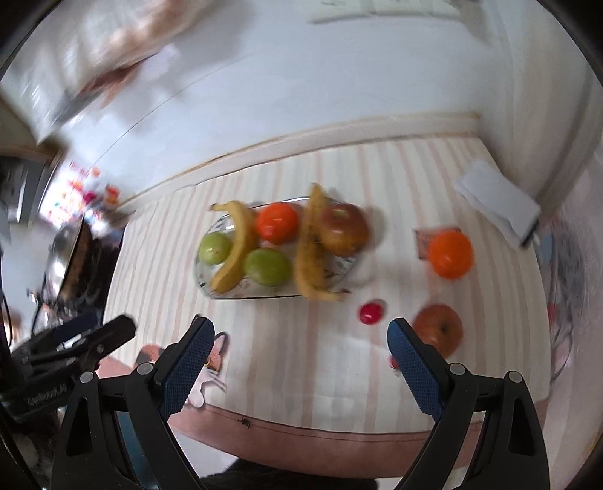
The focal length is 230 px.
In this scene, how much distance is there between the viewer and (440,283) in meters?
0.265

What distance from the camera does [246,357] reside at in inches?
12.30

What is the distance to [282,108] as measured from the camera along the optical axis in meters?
0.362

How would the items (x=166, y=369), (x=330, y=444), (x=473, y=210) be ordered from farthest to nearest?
(x=473, y=210) → (x=330, y=444) → (x=166, y=369)

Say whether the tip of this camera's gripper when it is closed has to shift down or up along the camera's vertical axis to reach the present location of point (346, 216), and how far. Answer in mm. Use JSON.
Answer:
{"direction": "up", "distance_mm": 80}

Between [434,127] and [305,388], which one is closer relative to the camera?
[305,388]

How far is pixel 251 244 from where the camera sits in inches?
13.94

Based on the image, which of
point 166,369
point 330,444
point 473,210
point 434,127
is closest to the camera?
point 166,369

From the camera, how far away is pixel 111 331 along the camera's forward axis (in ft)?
0.350

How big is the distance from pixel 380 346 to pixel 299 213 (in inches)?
9.02

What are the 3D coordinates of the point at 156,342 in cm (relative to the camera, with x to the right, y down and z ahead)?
(-28.9, 17.3, 38.1)

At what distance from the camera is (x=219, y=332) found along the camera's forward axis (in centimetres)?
34.5

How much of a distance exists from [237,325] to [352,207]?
238 millimetres

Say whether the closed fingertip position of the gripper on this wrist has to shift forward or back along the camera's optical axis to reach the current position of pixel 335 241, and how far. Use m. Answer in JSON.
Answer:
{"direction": "forward", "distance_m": 0.131}

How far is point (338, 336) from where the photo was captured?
0.932 ft

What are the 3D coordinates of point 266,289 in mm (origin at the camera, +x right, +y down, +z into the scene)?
(-47, 46, 325)

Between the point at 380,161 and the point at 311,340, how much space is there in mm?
319

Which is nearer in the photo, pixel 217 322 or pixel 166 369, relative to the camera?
pixel 166 369

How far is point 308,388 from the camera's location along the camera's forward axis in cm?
26.7

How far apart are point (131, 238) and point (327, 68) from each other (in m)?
0.671

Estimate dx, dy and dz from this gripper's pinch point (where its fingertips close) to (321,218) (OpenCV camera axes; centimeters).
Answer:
(2.5, -8.2, 14.4)

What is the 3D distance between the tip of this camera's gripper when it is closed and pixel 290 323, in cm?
19.3

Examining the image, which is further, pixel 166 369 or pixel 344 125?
pixel 344 125

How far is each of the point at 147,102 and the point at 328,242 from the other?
441mm

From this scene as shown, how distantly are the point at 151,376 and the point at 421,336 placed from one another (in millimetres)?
236

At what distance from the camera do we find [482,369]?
198mm

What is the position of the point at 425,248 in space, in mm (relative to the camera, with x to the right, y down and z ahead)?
(174, -11, 290)
